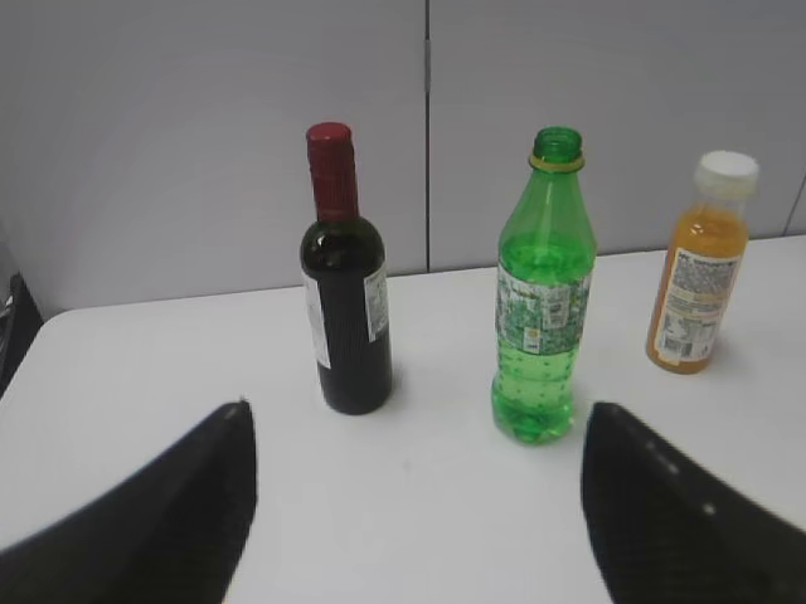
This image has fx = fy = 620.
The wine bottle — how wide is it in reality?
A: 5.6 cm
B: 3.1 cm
A: 5.6 cm
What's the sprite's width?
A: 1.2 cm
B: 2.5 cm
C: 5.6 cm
C: 5.6 cm
